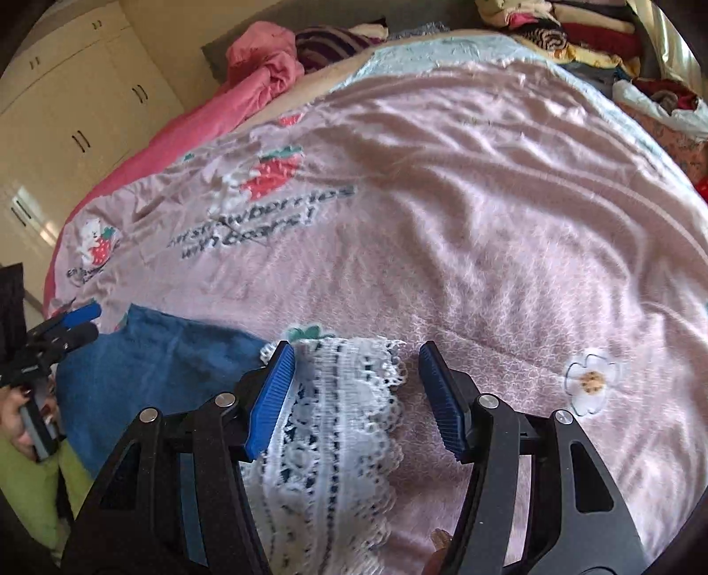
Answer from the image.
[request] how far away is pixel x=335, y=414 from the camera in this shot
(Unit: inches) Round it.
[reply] 4 inches, roughly.
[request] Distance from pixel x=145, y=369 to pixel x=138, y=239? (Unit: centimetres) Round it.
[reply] The distance is about 35 centimetres.
